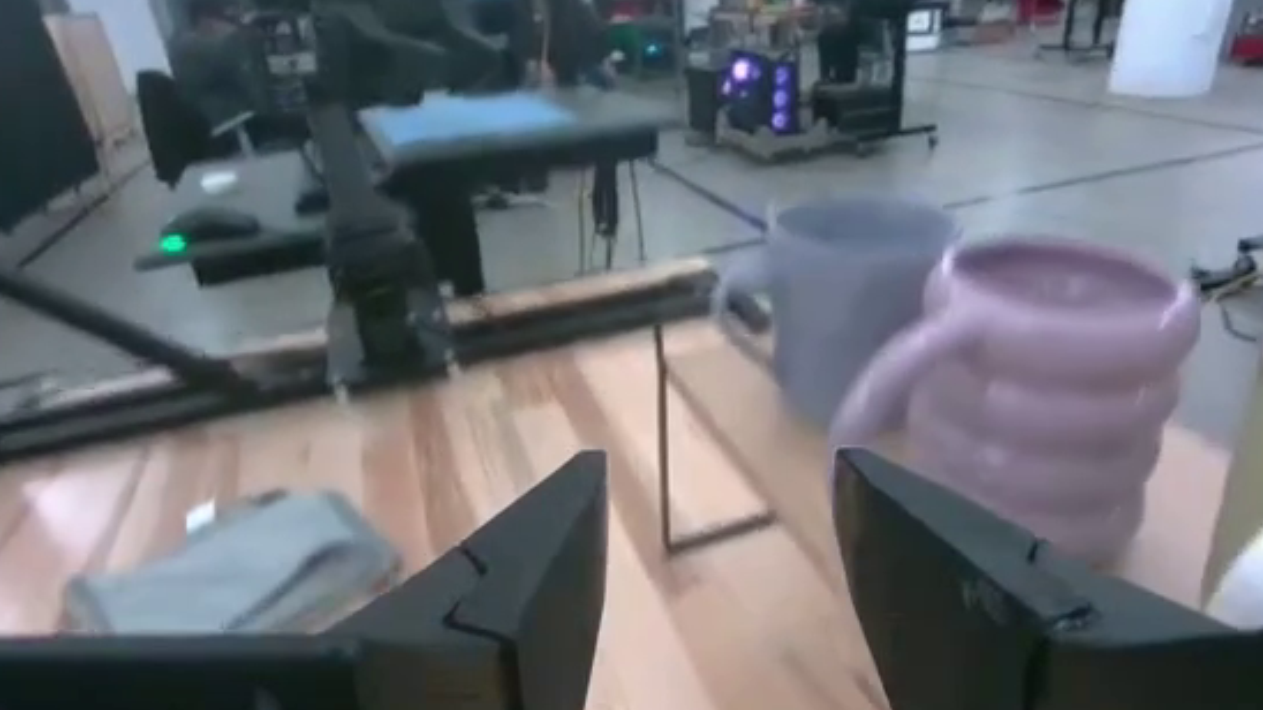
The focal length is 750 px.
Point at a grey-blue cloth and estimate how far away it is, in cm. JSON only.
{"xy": [286, 559], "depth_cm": 49.2}
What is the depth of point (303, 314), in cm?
100.6
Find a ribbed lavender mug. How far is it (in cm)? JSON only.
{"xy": [1029, 374], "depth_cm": 24.2}
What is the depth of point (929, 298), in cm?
27.1
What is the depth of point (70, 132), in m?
4.022
